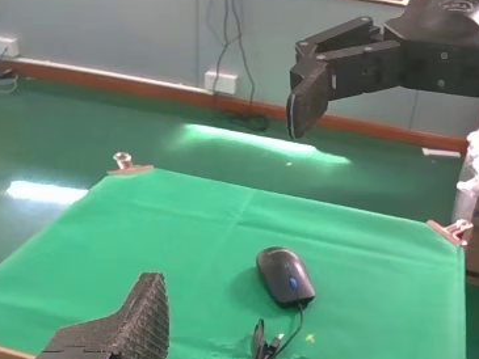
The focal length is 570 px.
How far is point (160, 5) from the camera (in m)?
2.780
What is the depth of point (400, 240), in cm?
86.0
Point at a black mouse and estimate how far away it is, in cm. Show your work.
Location: (282, 269)
Endpoints: (266, 286), (304, 267)
Size in the image = √((304 − 266)² + (286 − 267)²) = 42 px
Real size ≈ 5.6 cm
Distance = focal length × real size / size in the image = 570 × 5.6 / 42 = 76.0 cm
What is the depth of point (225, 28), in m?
2.774
